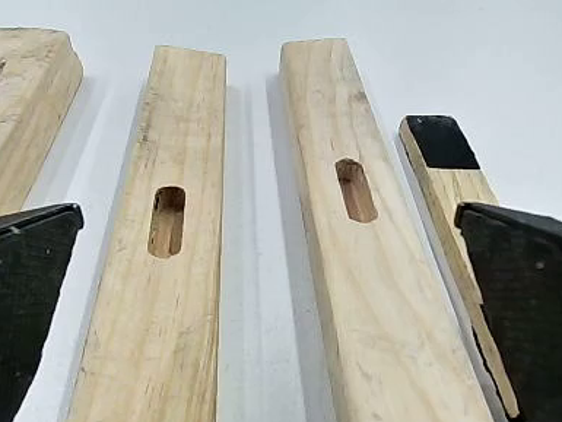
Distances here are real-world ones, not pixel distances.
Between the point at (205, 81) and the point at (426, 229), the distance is 11.9 cm.
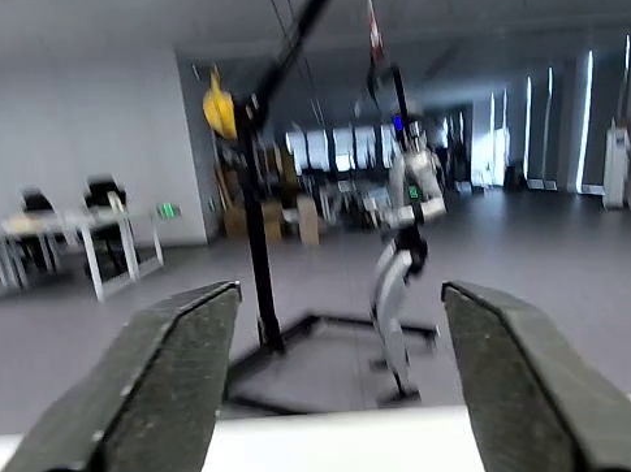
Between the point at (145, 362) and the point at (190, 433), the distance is 2.0 cm.
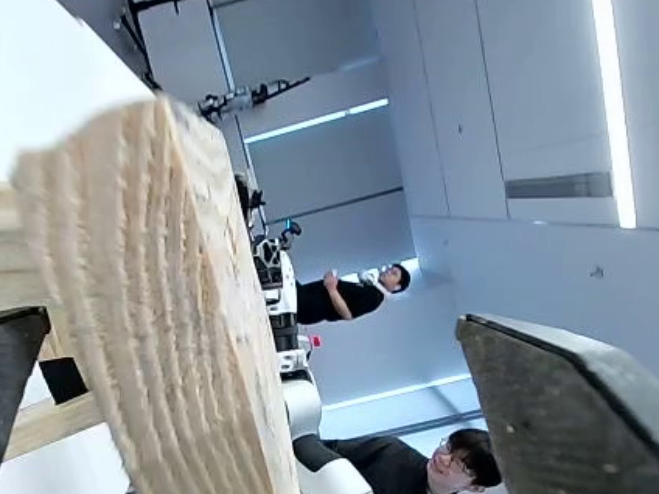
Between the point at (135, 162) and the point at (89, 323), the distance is 2.6 cm.
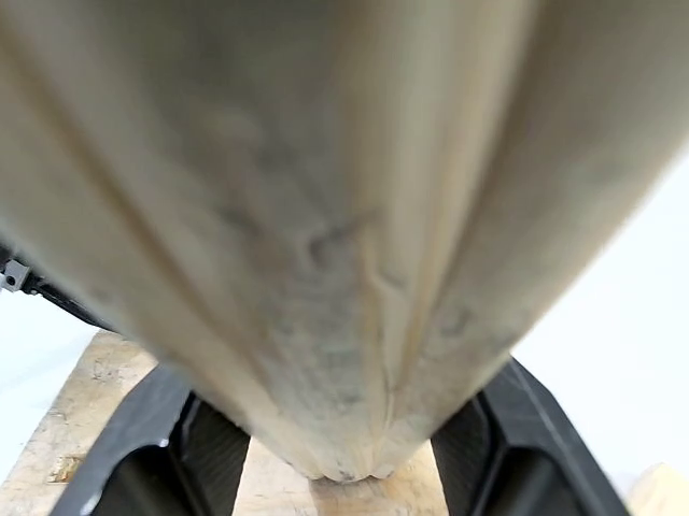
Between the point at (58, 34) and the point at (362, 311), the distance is 5.0 cm.
